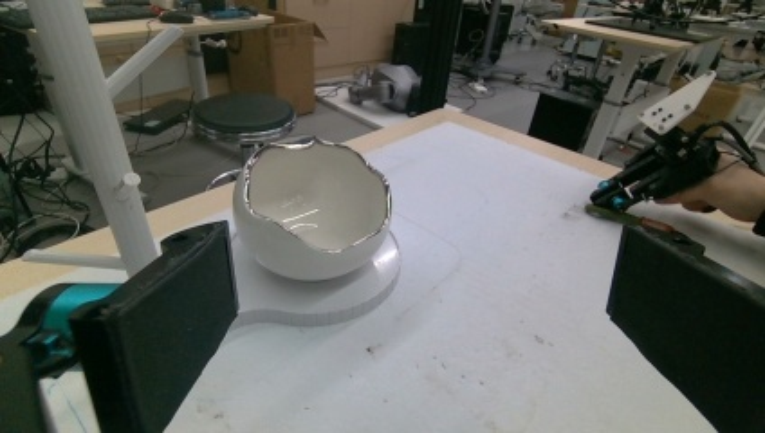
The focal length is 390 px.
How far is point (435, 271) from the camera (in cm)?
39.1
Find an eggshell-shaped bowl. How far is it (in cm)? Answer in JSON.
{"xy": [311, 217], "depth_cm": 37.3}
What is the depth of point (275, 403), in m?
0.259
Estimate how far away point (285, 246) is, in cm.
28.7
